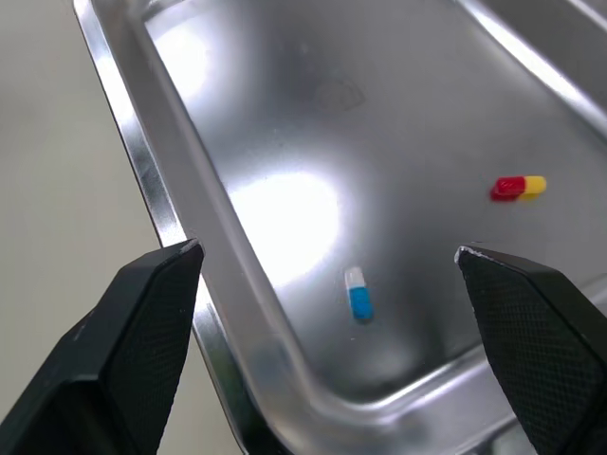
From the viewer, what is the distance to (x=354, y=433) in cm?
11.6

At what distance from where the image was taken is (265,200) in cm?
16.5

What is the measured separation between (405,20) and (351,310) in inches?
6.24

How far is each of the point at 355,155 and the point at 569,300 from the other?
0.115 m

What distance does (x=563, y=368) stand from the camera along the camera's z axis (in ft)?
0.203

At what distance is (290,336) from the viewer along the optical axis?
0.138m

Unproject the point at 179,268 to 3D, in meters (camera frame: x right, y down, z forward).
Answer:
(-0.028, 0.009, 0.082)

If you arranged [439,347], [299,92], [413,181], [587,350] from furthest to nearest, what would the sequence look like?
[299,92]
[413,181]
[439,347]
[587,350]

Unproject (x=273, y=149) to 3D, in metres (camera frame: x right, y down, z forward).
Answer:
(-0.015, -0.037, 0.175)

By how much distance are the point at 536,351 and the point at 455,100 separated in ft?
0.456

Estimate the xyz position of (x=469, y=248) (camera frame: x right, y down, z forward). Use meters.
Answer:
(0.043, 0.005, 0.098)

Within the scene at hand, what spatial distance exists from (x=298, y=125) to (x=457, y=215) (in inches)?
3.31

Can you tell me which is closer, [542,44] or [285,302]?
[285,302]

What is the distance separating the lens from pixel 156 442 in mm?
67

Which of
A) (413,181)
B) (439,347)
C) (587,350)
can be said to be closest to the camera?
(587,350)

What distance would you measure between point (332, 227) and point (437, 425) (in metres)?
0.081

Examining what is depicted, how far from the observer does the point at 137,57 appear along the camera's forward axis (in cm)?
20.1

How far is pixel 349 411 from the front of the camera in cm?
12.3

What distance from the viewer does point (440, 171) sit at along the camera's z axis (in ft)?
0.531

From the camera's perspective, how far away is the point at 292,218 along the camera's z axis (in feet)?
0.527

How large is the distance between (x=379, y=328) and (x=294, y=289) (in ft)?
0.118

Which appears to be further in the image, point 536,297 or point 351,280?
point 351,280

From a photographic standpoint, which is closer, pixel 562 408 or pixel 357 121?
pixel 562 408
